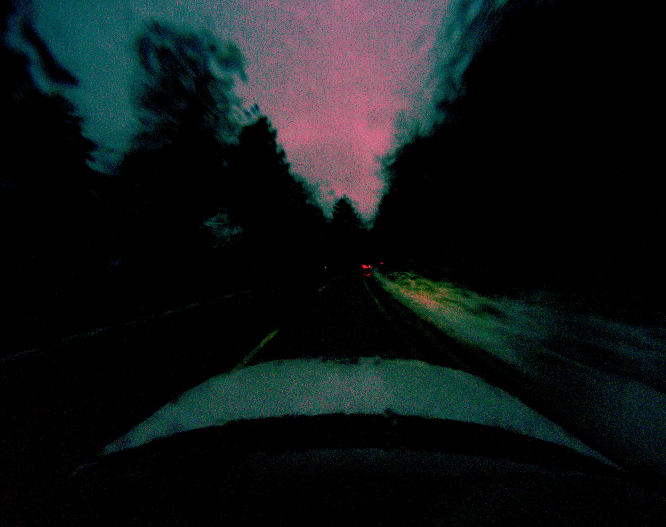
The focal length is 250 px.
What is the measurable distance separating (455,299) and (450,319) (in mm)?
1033

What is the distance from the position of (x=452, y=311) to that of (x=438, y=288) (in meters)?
2.41

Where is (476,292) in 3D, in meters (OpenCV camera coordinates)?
(4.08, 0.88, 7.34)

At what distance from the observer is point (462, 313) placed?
701 cm

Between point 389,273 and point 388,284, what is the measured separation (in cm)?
675

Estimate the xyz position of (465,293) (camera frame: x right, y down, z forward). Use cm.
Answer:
(402, 98, 786)

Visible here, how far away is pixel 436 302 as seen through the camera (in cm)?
887

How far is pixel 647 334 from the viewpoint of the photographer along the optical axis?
315 centimetres

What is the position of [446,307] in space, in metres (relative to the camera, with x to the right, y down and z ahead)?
(3.48, 1.43, 8.01)

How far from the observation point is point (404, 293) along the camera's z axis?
12.5 metres

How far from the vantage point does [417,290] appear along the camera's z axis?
11459 mm

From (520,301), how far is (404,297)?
6.19 metres

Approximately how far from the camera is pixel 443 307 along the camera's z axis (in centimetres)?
812

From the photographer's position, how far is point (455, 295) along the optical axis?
322 inches

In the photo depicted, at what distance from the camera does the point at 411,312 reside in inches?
291

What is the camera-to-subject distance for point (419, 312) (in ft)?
23.0
